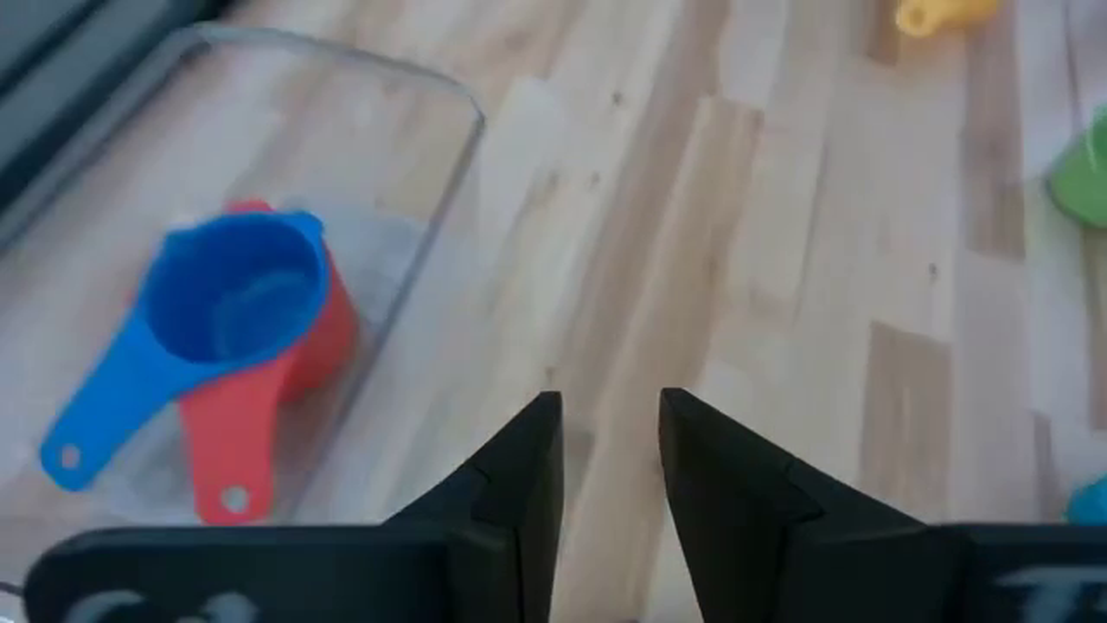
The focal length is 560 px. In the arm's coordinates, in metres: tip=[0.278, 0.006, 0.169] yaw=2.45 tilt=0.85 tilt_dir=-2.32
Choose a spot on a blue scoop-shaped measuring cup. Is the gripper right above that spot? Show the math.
Blue scoop-shaped measuring cup: at (232, 295)
Going straight down, the gripper lands at: (557, 537)
Gap right in the image ≈ -0.168 m
Gap up in the image ≈ 0.112 m
Image right, in the arm's axes = (cos(yaw), sin(yaw)) = (cos(2.45), sin(2.45)) = (-0.770, 0.638)
Image up, in the arm's axes = (-sin(yaw), cos(yaw)) = (-0.638, -0.770)
Move = gap right × image right + gap up × image up = -0.168 × (-0.770, 0.638) + 0.112 × (-0.638, -0.770) = (0.058, -0.193) m
Target = tip + move = (0.278, 0.006) + (0.058, -0.193) = (0.336, -0.187) m
Distance to move = √(0.058² + (-0.193)²) = 0.202 m
Lined up (within 0.02 m)? 0.202 ≥ 0.02, so no
